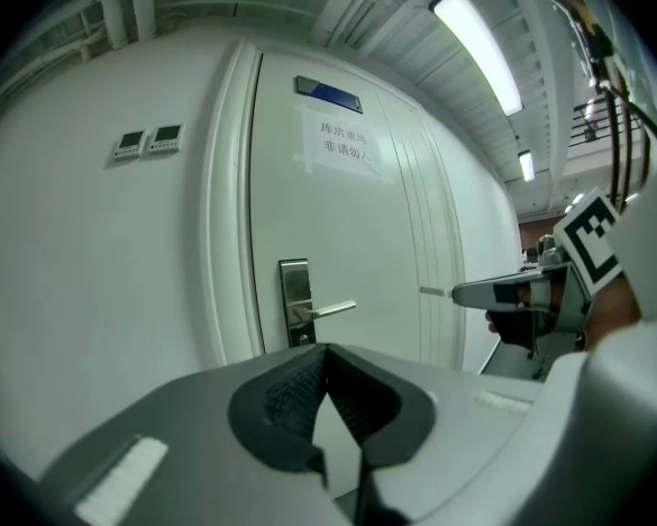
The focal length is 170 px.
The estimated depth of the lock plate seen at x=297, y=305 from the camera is 383 mm.
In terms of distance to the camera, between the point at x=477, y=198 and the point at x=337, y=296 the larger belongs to the point at x=477, y=198.
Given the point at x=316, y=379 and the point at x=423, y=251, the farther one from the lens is the point at x=423, y=251.
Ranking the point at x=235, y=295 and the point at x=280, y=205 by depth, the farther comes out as the point at x=280, y=205.
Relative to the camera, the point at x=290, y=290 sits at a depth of 382 mm.
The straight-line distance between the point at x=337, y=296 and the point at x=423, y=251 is 420 mm.
